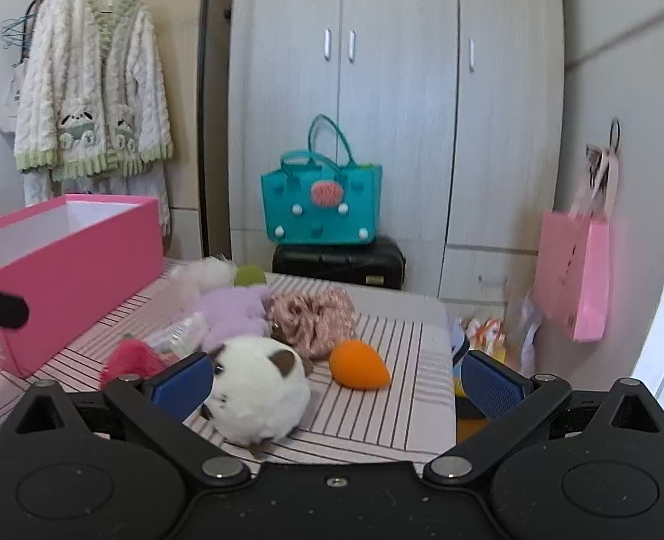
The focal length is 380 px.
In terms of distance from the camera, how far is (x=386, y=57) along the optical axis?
1000mm

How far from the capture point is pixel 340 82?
3.438 ft

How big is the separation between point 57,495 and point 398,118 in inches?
45.31

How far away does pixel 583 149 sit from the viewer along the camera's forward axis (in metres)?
0.88

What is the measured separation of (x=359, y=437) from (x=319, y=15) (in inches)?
44.78

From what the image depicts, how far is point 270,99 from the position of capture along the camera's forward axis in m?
1.09

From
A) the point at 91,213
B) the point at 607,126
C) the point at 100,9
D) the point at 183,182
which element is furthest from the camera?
the point at 183,182

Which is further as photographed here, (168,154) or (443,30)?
(168,154)

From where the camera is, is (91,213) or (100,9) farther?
(100,9)

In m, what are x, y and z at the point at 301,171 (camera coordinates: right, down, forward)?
(-0.081, -0.257, 0.994)

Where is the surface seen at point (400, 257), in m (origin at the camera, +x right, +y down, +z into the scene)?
(0.185, -0.033, 1.033)

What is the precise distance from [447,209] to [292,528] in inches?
45.91

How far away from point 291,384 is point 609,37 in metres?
1.05

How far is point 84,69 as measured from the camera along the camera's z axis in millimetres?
861

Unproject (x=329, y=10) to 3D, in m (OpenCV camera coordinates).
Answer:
(-0.010, -0.774, 0.970)

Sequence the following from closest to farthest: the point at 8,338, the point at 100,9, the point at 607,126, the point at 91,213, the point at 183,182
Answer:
the point at 8,338 → the point at 91,213 → the point at 607,126 → the point at 100,9 → the point at 183,182

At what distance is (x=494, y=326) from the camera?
46.76 inches

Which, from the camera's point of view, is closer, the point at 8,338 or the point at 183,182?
the point at 8,338

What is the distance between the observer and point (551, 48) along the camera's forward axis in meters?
0.90

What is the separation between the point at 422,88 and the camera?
1.02m

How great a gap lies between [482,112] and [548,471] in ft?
3.79

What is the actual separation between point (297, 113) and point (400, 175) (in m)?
0.36

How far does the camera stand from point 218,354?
0.779ft
